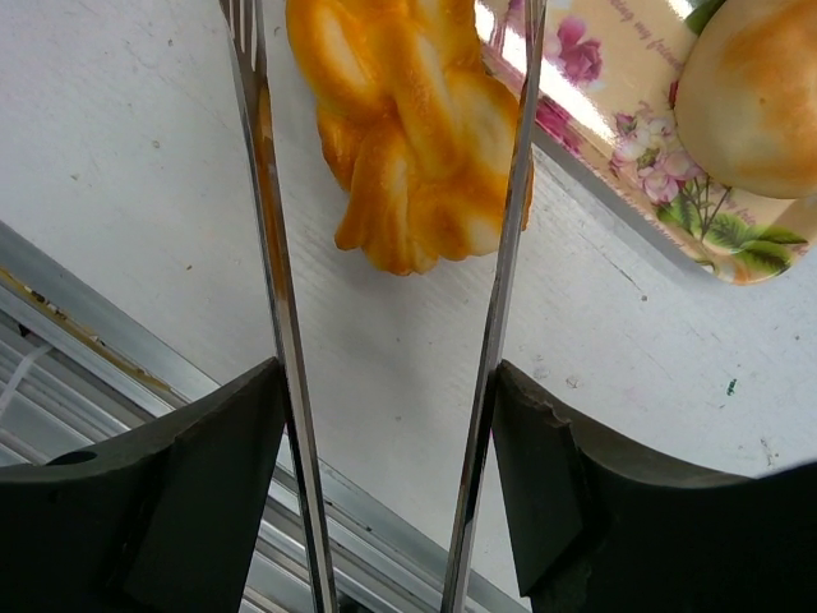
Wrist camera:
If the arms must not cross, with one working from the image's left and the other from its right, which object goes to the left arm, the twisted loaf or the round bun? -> The twisted loaf
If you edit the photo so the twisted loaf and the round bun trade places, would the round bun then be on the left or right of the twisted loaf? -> Left
